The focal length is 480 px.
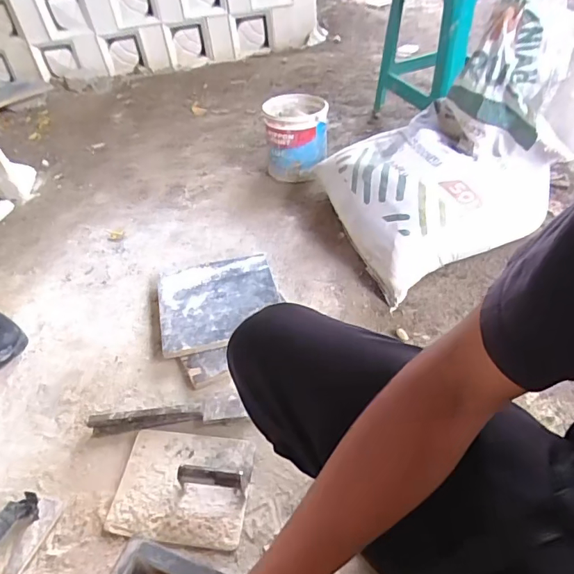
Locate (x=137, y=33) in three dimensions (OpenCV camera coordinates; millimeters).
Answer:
(-572, -971, 1821)

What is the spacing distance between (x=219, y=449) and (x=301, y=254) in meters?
0.487

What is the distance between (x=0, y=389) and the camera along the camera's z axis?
2.854 feet

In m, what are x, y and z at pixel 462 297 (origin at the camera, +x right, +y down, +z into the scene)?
(0.367, 0.023, 0.996)

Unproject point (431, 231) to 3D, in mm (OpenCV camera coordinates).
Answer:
(293, -113, 962)

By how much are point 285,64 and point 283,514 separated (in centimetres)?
176.8

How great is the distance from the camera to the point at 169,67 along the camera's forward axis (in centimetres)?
200.1

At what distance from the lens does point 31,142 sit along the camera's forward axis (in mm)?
1548

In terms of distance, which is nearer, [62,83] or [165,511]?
[165,511]

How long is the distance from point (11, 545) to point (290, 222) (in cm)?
85.4

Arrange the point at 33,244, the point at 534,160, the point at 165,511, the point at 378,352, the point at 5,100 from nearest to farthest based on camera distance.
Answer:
the point at 378,352 < the point at 165,511 < the point at 534,160 < the point at 33,244 < the point at 5,100

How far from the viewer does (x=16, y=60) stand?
71.79 inches

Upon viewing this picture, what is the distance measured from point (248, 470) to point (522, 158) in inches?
32.49

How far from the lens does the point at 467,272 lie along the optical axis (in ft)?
3.472

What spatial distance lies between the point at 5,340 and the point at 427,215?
2.778 ft

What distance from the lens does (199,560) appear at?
0.677 m

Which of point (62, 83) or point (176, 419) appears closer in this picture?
point (176, 419)

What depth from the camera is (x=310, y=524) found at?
359 millimetres

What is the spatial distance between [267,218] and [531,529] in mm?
967

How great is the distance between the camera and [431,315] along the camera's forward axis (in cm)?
96.6

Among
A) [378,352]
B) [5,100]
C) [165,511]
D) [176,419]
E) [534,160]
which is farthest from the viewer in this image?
[5,100]

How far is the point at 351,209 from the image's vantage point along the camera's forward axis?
1.053m

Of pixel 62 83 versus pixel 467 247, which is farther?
pixel 62 83
